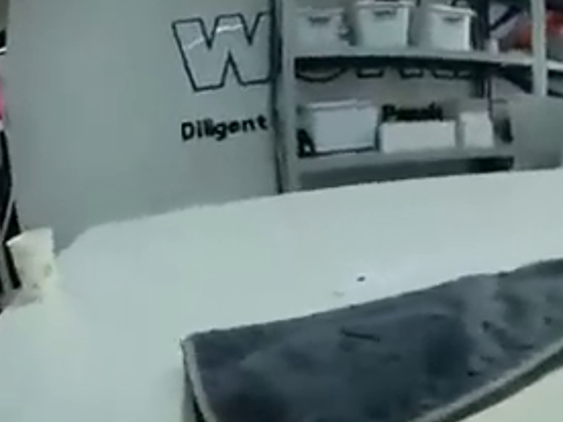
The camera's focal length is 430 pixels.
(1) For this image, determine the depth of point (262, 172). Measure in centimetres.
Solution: Maybe 271.9 centimetres.
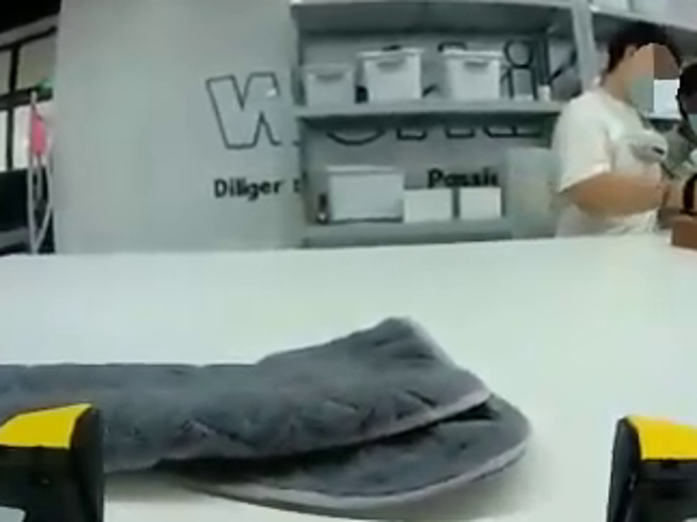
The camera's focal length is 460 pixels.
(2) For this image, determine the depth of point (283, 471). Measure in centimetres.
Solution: Maybe 19.2 centimetres.
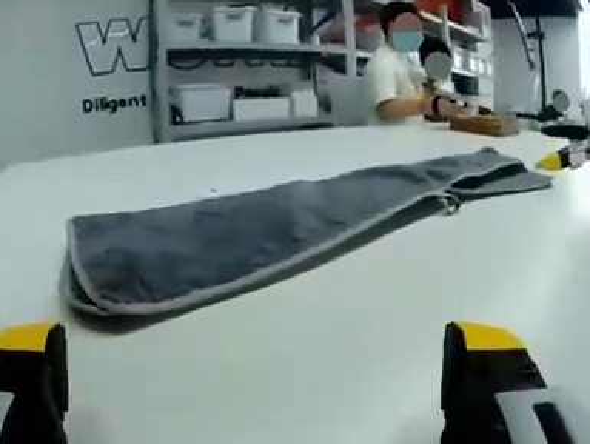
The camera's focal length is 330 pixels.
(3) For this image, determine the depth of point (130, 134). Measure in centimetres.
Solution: Maybe 229.3 centimetres.
